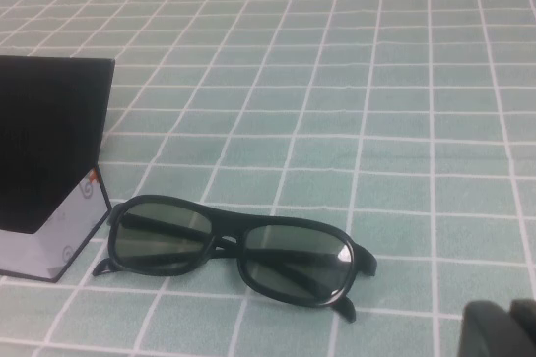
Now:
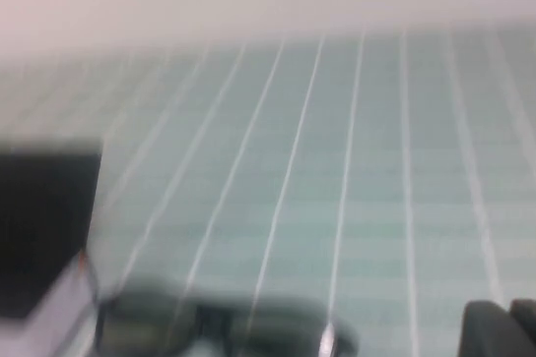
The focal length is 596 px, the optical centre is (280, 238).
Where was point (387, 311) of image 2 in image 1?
[406, 234]
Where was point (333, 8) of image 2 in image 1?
out of view
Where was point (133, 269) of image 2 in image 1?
[146, 186]
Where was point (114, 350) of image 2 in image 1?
[128, 261]
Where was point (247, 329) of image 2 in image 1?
[262, 247]
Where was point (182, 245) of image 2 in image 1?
[197, 164]
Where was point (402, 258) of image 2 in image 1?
[423, 184]
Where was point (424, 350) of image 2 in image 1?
[443, 272]
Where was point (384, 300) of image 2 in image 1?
[404, 224]
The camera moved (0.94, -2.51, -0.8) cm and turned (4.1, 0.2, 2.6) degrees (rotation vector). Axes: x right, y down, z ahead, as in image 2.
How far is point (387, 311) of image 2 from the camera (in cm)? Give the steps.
In image 1: (406, 234)
Lens distortion: small
With the camera's turn undone = (406, 234) rotated by (-4.1, -0.2, -2.6) degrees = (405, 271)
Disparity in y = 271 - 311 = -40 px
Pixels from centre = 271 - 238 = 33 px
Depth = (focal length * move down - pixels from centre * move ahead) / disparity = (596 * (-2.51) - 33 * (-0.8)) / (-40) = (-1495.96 - (-26.4)) / (-40) = -1469.56 / (-40) = 36.7 cm
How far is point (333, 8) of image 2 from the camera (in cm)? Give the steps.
In image 1: out of view, so can't triangulate
Depth by eye: about 66.5 cm
